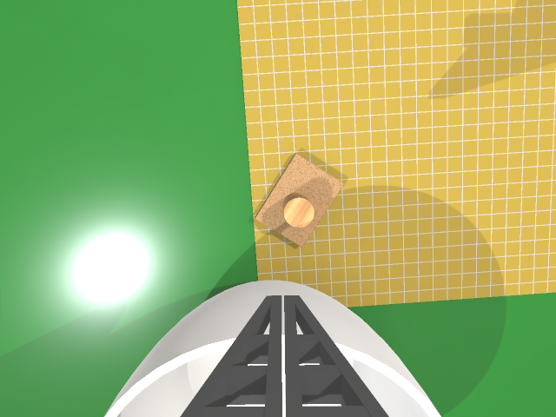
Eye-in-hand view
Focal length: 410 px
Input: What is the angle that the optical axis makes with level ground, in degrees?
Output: 81
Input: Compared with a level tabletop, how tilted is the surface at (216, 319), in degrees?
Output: 87
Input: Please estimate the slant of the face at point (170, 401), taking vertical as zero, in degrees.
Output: 15
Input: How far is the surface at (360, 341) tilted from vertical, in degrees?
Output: 1
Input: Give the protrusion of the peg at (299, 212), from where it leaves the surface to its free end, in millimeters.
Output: 32
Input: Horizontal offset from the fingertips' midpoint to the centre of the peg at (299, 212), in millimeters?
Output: 17
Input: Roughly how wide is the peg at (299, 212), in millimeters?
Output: 22
